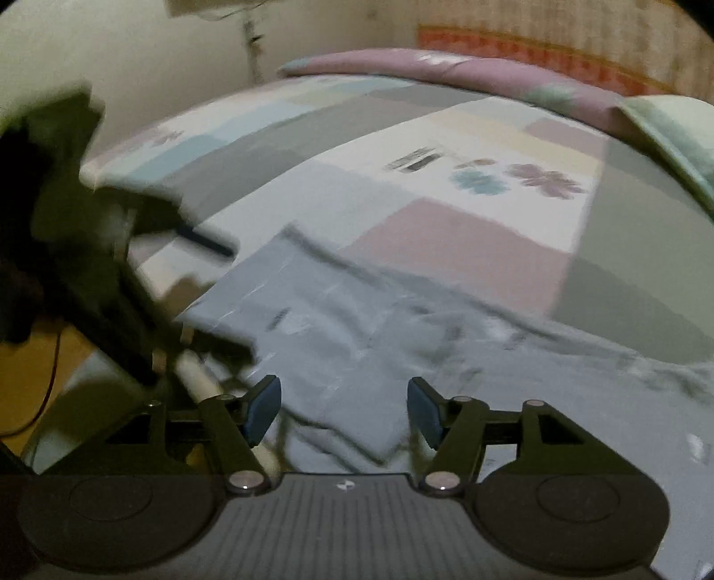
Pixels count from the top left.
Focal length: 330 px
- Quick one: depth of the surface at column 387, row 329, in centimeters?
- 21 cm
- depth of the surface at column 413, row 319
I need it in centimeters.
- 21 cm
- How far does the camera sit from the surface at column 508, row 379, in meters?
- 0.18 m
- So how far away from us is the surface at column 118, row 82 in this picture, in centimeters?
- 104 cm
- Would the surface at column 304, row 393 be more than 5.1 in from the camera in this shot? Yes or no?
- Yes
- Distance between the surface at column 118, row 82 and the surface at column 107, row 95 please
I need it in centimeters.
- 8 cm
